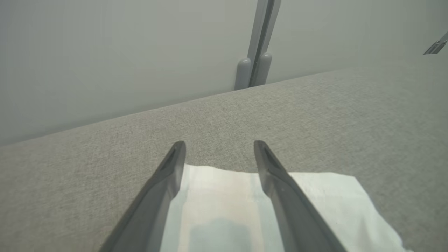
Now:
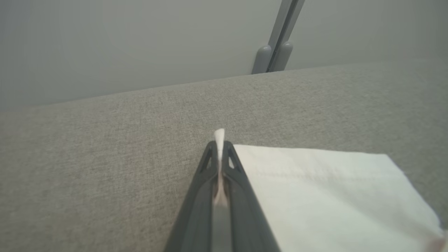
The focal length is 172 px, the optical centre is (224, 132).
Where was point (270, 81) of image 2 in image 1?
[238, 100]
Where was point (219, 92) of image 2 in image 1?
[188, 117]
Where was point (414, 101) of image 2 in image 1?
[381, 107]
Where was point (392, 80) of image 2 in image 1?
[360, 88]
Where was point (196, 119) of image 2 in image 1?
[163, 147]
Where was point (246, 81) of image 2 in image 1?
[216, 103]
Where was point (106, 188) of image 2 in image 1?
[73, 225]
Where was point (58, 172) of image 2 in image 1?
[30, 211]
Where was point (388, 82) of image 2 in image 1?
[356, 90]
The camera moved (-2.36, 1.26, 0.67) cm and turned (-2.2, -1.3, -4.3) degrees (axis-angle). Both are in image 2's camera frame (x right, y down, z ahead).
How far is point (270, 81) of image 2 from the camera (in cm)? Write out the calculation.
Same point in image 1: (238, 100)
Lens distortion: small
With the camera's turn undone = (238, 100) rotated by (2.2, 1.3, 4.3) degrees = (245, 94)
Disparity in x = 245 - 270 = -25 px
Pixels from centre = 245 - 224 = 21 px
Depth = (focal length × move right - pixels from centre × move ahead) / disparity = (172 × (-2.36) - 21 × 0.67) / (-25) = (-405.92 - 14.07) / (-25) = -419.99 / (-25) = 16.8 cm
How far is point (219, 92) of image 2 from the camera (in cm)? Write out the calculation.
Same point in image 1: (188, 117)
Lens distortion: small
With the camera's turn undone = (188, 117) rotated by (2.2, 1.3, 4.3) degrees = (193, 108)
Disparity in x = 193 - 219 = -26 px
Pixels from centre = 193 - 224 = -31 px
Depth = (focal length × move right - pixels from centre × move ahead) / disparity = (172 × (-2.36) - (-31) × 0.67) / (-26) = (-405.92 - (-20.77)) / (-26) = -385.15 / (-26) = 14.8 cm
